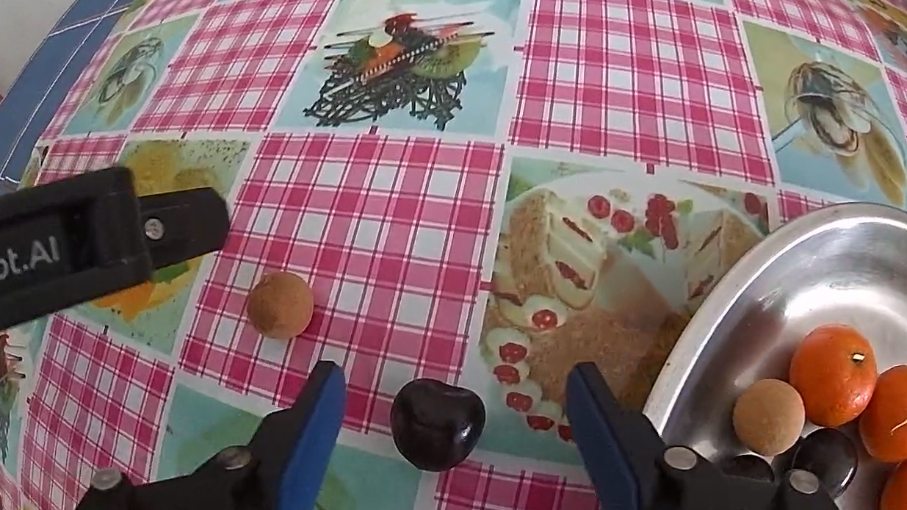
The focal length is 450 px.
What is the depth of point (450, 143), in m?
0.189
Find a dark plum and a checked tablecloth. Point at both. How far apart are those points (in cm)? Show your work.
Dark plum: pixel (438, 425), depth ≈ 12.7 cm
Checked tablecloth: pixel (380, 220), depth ≈ 18.0 cm
Gap across the image ≈ 6.9 cm
Depth gap = 18.0 − 12.7 = 5.3 cm
Total distance = √(gap across the image² + depth gap²) = √(6.9² + 5.3²) = 8.7 cm
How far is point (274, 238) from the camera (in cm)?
18.5
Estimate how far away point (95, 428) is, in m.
0.160
